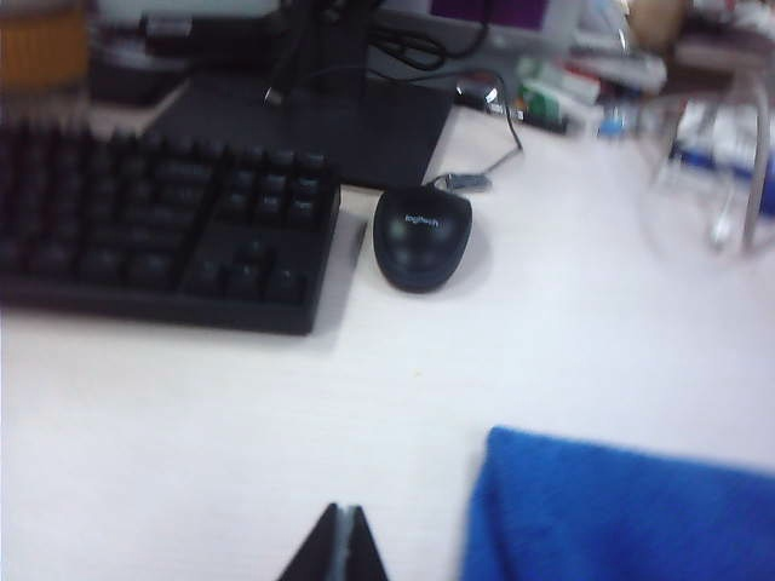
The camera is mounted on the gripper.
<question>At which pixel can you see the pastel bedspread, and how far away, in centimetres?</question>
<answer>I can't see the pastel bedspread here.</answer>
<question>Find a black mouse and give the pixel.</question>
<answer>(423, 237)</answer>
